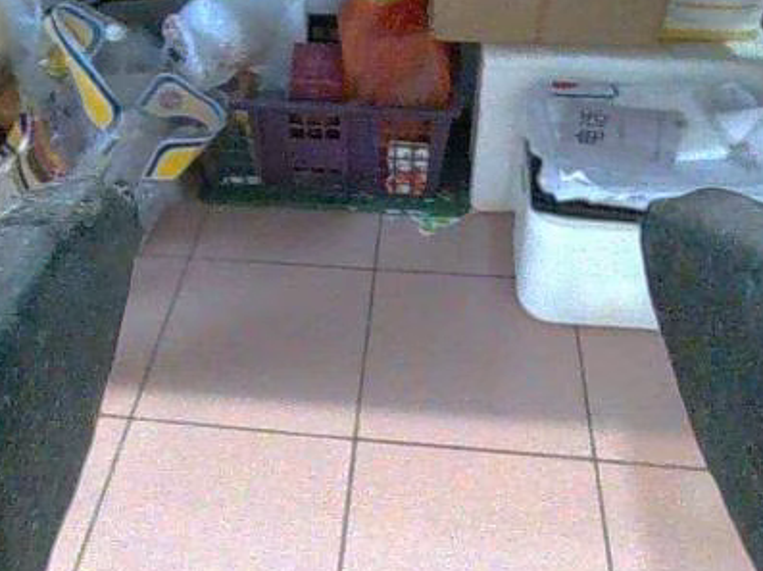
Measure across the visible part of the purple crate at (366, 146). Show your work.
True size ~ 27.7 cm
Opposite edges: (255, 148), (447, 145)
Apparent size = sqrt((447 - 255)**2 + (148 - 145)**2) = 192 px
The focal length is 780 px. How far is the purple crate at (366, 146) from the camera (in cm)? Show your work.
Depth = focal length * true size / apparent size = 780 * 27.7 / 192 = 112.5 cm
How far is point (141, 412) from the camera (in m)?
0.911
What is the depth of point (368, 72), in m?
1.053
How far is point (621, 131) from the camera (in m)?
0.881
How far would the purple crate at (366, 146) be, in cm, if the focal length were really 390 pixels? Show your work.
Depth = focal length * true size / apparent size = 390 * 27.7 / 192 = 56.3 cm
